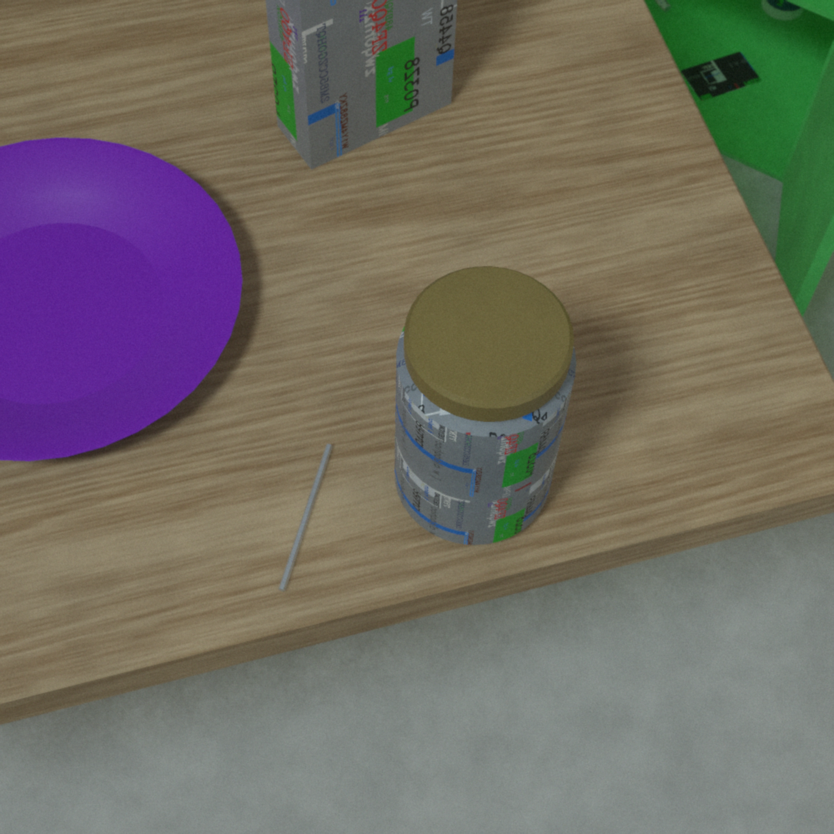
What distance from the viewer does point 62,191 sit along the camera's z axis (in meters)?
0.768

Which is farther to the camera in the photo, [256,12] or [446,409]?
[256,12]

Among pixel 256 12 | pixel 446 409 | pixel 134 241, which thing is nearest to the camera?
pixel 446 409

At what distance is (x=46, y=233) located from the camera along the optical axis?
2.500 feet

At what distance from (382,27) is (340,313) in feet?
0.496

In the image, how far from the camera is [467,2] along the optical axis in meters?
0.862

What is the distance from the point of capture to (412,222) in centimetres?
77.6

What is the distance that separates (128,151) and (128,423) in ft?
0.560

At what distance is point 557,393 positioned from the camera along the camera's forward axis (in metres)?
0.587

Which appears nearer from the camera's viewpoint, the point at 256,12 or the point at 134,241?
the point at 134,241

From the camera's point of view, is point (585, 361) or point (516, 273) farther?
point (585, 361)

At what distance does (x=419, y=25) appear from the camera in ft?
2.456

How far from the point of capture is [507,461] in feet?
1.972

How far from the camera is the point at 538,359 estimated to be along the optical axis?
0.575 m

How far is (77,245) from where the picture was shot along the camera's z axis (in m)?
0.758

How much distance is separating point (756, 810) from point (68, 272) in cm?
85.0

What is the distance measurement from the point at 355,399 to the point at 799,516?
0.235 metres

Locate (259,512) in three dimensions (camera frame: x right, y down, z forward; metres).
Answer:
(-0.077, 0.047, 0.685)

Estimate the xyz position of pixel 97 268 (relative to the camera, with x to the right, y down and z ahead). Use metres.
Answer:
(-0.172, -0.080, 0.751)

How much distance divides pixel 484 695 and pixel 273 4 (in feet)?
2.586

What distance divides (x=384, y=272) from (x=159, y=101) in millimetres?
180

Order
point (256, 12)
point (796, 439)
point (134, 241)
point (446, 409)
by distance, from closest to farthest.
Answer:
point (446, 409) < point (796, 439) < point (134, 241) < point (256, 12)

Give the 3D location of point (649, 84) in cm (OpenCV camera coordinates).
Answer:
(13.8, -19.8, 83.1)
